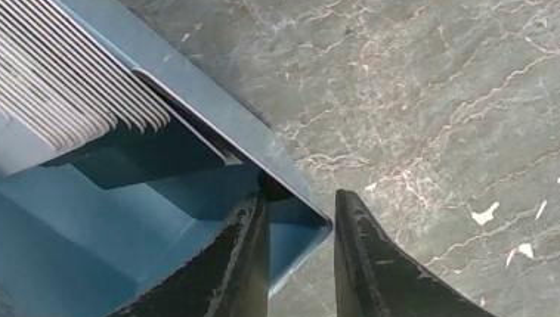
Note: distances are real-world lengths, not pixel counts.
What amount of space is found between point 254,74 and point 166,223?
0.194 ft

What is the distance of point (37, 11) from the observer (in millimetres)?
123

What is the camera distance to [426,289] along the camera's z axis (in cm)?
8.9

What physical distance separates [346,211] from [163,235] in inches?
4.22

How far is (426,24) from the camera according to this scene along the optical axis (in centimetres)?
20.5

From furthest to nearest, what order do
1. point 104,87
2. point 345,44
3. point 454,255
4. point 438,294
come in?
point 454,255 > point 345,44 > point 104,87 > point 438,294

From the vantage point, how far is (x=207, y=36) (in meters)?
0.198

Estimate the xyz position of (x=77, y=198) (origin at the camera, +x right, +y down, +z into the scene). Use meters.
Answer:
(-0.065, 0.013, 0.208)

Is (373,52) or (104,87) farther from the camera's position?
(373,52)

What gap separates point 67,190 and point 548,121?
0.167m

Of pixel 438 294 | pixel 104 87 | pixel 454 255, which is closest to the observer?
pixel 438 294

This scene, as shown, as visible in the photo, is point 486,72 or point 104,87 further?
point 486,72

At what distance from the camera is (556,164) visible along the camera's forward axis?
9.11 inches

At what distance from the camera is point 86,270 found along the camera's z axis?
203 mm

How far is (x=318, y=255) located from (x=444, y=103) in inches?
2.77

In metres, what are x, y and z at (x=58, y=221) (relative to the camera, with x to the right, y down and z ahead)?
(-0.070, 0.020, 0.206)

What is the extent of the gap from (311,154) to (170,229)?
2.12 inches

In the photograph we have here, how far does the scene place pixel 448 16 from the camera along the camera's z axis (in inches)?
8.09

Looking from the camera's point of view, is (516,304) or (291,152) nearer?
(291,152)

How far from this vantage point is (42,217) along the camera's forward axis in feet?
0.668

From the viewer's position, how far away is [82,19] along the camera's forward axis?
0.130 metres

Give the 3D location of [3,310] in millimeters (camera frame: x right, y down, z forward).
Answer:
(-69, 38, 163)

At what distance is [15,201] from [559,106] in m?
0.185
